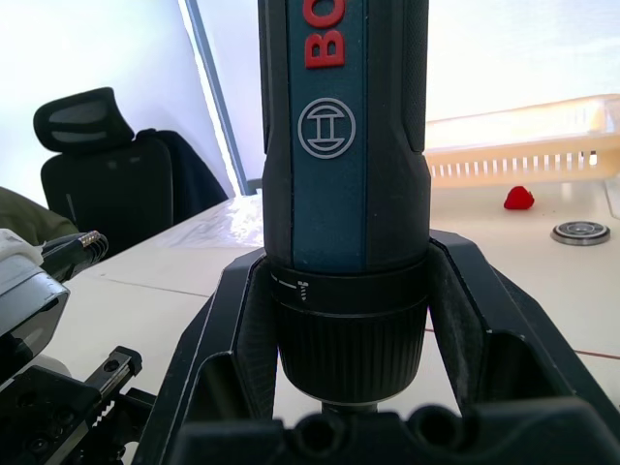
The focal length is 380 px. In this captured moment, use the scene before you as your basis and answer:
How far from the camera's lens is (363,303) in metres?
0.078

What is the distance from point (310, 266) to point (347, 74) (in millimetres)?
38

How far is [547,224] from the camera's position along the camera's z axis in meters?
0.406

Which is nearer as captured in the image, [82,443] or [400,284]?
[400,284]

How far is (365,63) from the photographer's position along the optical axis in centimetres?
7.0

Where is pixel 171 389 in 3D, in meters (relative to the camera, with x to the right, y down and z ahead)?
(-0.021, 0.025, 0.059)

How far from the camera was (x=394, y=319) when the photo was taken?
0.081m

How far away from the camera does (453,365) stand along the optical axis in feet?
0.239

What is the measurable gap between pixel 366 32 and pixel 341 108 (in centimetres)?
1.4

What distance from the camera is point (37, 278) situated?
110 millimetres

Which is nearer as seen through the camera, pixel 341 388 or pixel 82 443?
pixel 341 388

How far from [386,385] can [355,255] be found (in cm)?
3.4

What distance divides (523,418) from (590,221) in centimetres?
42.5

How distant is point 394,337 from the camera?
0.083 meters

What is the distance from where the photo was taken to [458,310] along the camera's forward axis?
6.9 cm

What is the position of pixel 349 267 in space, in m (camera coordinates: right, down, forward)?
(0.008, 0.008, 0.077)

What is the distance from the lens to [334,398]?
88mm

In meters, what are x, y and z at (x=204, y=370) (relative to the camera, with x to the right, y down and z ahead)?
(-0.017, 0.022, 0.061)

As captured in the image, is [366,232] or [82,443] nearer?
[366,232]

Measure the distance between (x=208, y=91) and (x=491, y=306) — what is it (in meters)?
1.019

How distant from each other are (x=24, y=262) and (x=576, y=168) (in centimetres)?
48.0
